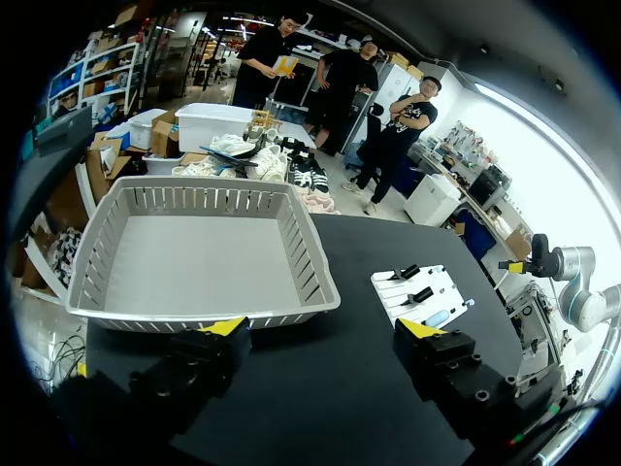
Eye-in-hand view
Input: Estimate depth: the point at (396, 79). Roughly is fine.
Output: 2.3 m
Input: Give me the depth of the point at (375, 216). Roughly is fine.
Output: 2.2 m
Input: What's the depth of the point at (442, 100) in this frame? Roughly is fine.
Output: 2.6 m
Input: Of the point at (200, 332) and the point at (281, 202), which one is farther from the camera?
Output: the point at (281, 202)
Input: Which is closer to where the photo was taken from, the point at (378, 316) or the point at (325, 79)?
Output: the point at (378, 316)
